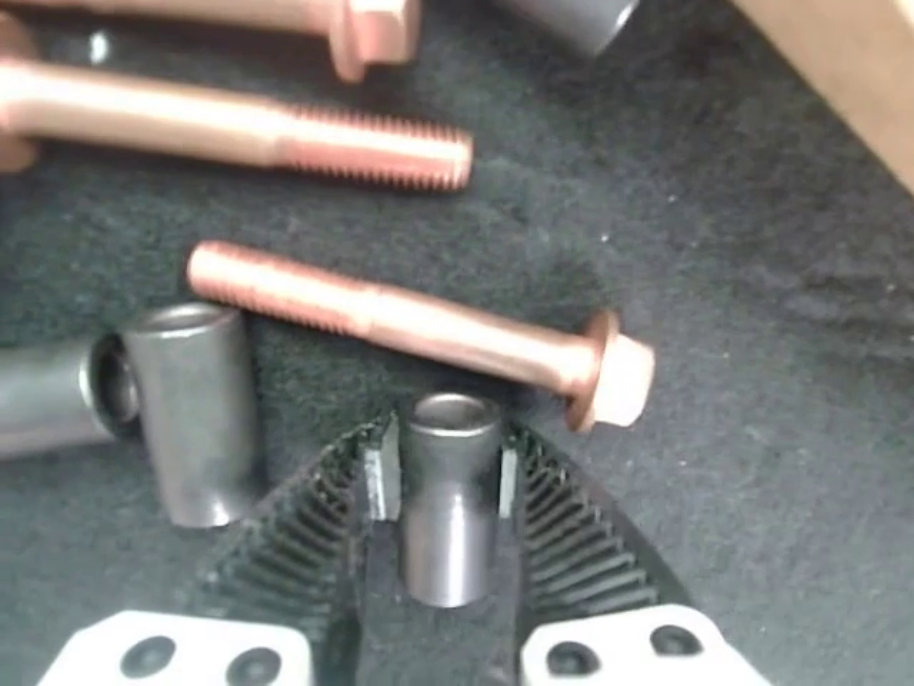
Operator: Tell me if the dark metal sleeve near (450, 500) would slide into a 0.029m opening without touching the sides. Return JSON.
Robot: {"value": true}
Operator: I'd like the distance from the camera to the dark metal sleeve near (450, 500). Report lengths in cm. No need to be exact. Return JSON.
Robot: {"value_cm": 12}
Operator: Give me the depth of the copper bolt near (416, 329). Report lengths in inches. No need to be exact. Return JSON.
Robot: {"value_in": 5}
